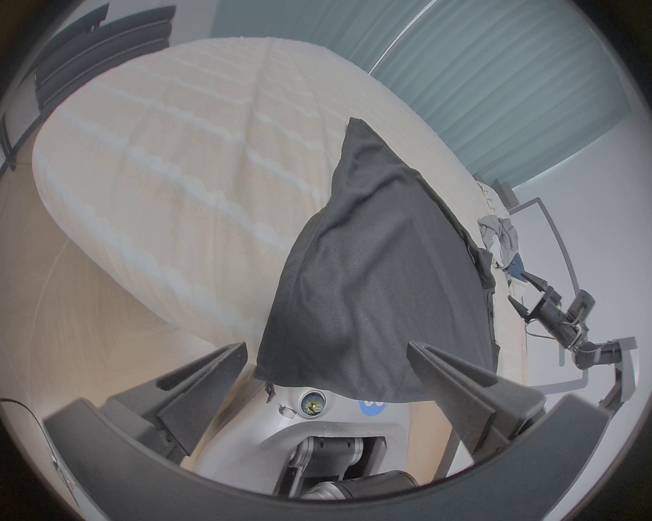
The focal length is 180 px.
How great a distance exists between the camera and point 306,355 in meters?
0.137

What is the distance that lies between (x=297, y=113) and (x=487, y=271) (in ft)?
1.899

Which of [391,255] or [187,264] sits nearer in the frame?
[187,264]

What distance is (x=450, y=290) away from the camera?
27.0 cm

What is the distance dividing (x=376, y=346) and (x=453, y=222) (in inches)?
14.90

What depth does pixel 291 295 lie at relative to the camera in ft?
0.472

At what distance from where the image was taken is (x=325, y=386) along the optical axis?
0.142 meters

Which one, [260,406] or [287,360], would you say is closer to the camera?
[287,360]

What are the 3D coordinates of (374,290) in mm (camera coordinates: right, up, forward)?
(52, -32, 182)

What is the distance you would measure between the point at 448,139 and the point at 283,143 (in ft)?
5.650

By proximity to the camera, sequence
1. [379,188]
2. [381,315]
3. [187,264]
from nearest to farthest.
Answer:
[187,264]
[381,315]
[379,188]

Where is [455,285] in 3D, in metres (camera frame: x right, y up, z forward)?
(0.248, -0.049, 0.286)

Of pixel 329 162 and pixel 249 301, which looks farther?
pixel 329 162

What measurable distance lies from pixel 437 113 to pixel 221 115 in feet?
5.483

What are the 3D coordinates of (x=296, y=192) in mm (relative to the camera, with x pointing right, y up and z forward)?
(-30, 73, 180)

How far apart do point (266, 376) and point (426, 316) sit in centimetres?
21.1

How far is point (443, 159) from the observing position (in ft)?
2.105

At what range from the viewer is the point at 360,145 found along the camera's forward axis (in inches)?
10.20

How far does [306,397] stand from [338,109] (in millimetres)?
564

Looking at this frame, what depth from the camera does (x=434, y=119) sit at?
3.476ft

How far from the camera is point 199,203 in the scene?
12.7 centimetres

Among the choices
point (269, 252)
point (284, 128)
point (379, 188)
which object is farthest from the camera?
point (379, 188)

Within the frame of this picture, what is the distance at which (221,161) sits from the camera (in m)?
0.146
